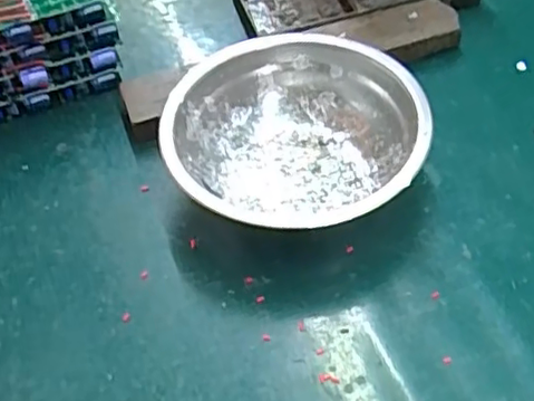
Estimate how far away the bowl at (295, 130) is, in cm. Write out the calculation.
Edges: (157, 133), (433, 133)
True size ≈ 14.1 cm
Size in pixels = 433 - 157 = 276 px
Focal length ≈ 680 px
Distance = focal length × true size / size in pixels = 680 × 14.1 / 276 = 34.7 cm
